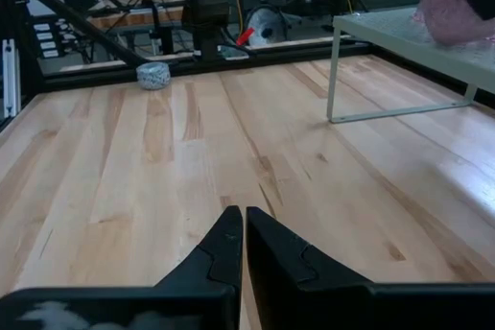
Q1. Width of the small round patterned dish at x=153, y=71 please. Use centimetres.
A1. 5.9 cm

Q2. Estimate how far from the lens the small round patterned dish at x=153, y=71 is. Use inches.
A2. 23.1 in

